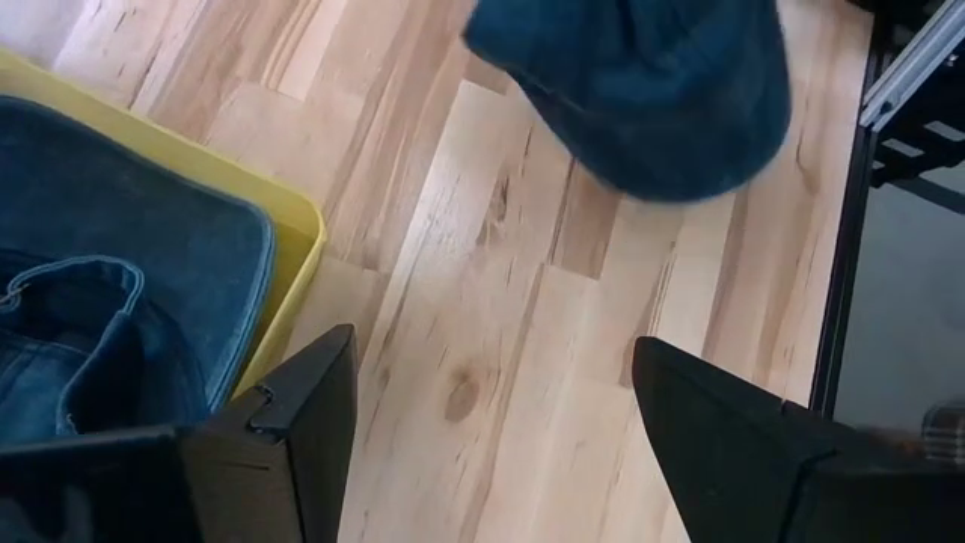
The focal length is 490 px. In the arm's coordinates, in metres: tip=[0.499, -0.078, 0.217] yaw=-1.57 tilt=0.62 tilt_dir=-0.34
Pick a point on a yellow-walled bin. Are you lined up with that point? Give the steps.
Yellow-walled bin: at (294, 240)
Going straight down, the gripper lands at: (428, 379)
Error right in the image ≈ -0.079 m
Error up in the image ≈ 0.074 m
Image right, in the arm's axes = (cos(yaw), sin(yaw)) = (cos(-1.57), sin(-1.57)) = (0.001, -1.000)
Image up, in the arm's axes = (-sin(yaw), cos(yaw)) = (1.000, 0.001)
Move = error right × image right + error up × image up = -0.079 × (0.001, -1.000) + 0.074 × (1.000, 0.001) = (0.074, 0.079) m
Target = tip + move = (0.499, -0.078) + (0.074, 0.079) = (0.573, 0.001) m
Distance to move = √(0.074² + 0.079²) = 0.108 m
Lined up (within 0.02 m)? 0.108 ≥ 0.02, so no
